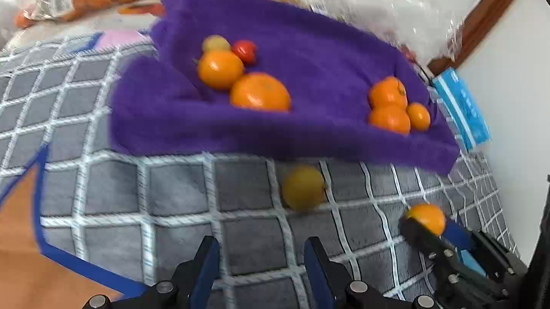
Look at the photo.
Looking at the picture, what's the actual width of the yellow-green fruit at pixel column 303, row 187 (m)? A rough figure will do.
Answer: 0.03 metres.
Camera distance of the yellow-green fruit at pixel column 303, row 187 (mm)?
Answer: 138 millimetres.
